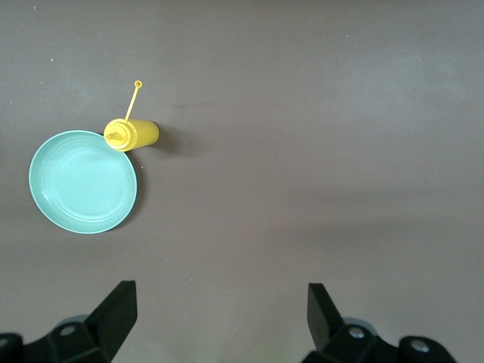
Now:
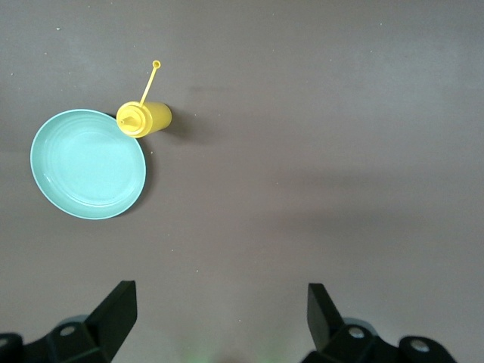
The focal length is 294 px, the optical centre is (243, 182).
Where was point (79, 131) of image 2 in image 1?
[74, 151]
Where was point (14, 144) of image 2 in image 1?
[14, 167]
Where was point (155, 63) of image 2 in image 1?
[137, 82]
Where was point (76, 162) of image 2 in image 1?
[71, 180]
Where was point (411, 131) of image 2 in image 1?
[386, 132]
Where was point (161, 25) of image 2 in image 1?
[145, 50]
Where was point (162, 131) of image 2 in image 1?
[150, 146]
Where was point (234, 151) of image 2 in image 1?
[219, 161]
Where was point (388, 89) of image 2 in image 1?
[360, 95]
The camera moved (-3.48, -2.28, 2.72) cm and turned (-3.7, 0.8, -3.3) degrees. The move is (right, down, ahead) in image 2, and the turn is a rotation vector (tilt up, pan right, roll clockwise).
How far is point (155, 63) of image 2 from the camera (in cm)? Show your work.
In image 1: (137, 82)
Lens distortion: small
Without the rotation = (137, 82) rotated by (3.7, -0.8, 3.3) degrees = (136, 53)
Shift in x = 136 - 155 = -19 px
Pixels from centre = 136 - 243 = -107 px
Depth = (focal length * move right - pixels from centre * move ahead) / shift = (294 * (-3.48) - (-107) * 2.72) / (-19) = (-1023.12 - (-291.04)) / (-19) = -732.08 / (-19) = 38.5 cm
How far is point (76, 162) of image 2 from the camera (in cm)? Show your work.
In image 1: (71, 180)
Lens distortion: small
Without the rotation = (71, 180) rotated by (3.7, -0.8, 3.3) degrees = (66, 151)
Shift in y = 151 - 162 = -11 px
Pixels from centre = 151 - 182 = -31 px
Depth = (focal length * move down - pixels from centre * move ahead) / shift = (294 * (-2.28) - (-31) * 2.72) / (-11) = (-670.32 - (-84.32)) / (-11) = -586 / (-11) = 53.3 cm
